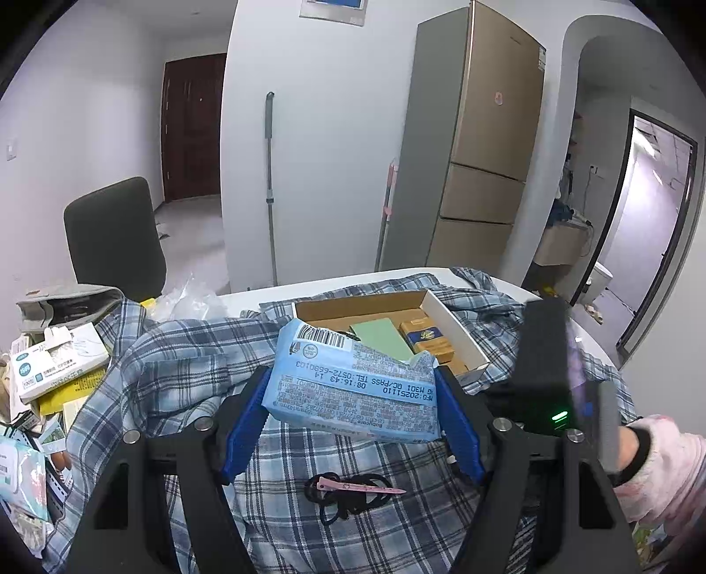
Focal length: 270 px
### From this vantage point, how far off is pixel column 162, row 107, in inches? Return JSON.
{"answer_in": 89.6}

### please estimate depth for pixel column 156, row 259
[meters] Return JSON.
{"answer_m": 0.883}

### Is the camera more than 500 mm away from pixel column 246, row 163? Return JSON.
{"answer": true}

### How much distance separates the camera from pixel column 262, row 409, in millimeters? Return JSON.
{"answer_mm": 95}

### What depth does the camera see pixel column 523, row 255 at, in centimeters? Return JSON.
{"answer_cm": 154.8}

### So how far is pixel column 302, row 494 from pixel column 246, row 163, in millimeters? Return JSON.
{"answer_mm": 1328}

